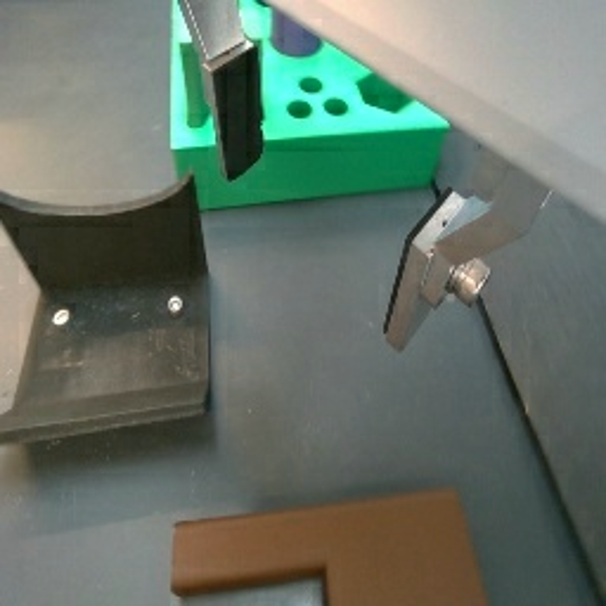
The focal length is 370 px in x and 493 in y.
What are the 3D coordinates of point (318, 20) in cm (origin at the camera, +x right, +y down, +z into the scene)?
(0.5, -4.7, 8.1)

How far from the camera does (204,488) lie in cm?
21.6

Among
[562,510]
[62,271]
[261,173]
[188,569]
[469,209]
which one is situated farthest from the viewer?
[261,173]

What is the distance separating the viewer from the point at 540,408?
235 mm

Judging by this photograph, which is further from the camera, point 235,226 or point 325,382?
point 235,226

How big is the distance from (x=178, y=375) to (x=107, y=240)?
0.083 metres

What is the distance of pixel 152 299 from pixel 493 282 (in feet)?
0.832

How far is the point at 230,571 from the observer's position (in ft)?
0.579

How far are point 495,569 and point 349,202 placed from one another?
0.757 feet

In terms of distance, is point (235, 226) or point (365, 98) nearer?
point (235, 226)

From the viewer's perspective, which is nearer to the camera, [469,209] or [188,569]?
[469,209]

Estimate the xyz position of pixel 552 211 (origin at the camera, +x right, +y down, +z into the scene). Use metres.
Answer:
(0.183, -0.049, 0.260)

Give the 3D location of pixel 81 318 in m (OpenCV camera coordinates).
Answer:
(-0.149, 0.008, 0.255)

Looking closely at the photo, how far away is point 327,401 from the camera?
24.5 centimetres

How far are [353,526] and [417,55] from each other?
0.557 feet

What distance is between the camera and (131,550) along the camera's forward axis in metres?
0.199

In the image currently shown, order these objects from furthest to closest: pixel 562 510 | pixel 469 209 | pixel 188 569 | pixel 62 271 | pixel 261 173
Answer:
1. pixel 261 173
2. pixel 62 271
3. pixel 562 510
4. pixel 188 569
5. pixel 469 209

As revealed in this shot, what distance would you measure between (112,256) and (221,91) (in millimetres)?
154

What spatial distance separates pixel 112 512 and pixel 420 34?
226mm

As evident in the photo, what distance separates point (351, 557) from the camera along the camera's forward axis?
0.597 ft

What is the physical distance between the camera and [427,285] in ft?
0.373

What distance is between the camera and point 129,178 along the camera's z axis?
0.333 m

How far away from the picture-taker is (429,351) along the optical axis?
0.268 m
